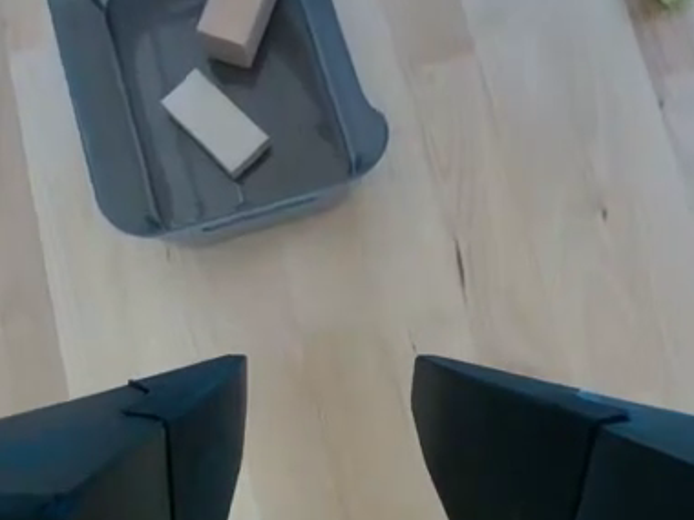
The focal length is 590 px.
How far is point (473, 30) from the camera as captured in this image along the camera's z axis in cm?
37.8

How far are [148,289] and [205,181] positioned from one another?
0.07m

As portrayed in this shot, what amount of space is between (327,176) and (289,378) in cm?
12.1

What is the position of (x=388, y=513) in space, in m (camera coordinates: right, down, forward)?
(0.022, 0.141, 0.327)

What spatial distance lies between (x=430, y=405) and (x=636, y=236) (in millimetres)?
305

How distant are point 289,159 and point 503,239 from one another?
134 mm

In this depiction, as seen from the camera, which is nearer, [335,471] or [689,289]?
[335,471]

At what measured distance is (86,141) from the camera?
0.27 metres

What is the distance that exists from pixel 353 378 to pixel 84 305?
0.16m

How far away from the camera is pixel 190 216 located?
347mm

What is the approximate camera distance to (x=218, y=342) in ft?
1.11

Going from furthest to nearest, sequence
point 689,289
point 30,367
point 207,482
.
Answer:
point 689,289 > point 30,367 > point 207,482

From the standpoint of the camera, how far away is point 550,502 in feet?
0.23

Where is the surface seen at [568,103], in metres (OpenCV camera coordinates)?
(0.131, -0.093, 0.373)

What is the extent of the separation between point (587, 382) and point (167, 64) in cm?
31.2

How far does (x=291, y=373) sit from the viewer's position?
337 mm

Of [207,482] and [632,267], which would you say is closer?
[207,482]

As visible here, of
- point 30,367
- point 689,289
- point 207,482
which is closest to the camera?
point 207,482

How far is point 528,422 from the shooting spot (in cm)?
7.4

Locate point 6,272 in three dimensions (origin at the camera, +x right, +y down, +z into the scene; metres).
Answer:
(-0.206, 0.007, 0.336)

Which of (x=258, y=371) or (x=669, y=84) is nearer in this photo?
(x=258, y=371)

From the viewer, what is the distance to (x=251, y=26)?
1.096 ft

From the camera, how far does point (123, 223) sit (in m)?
0.28
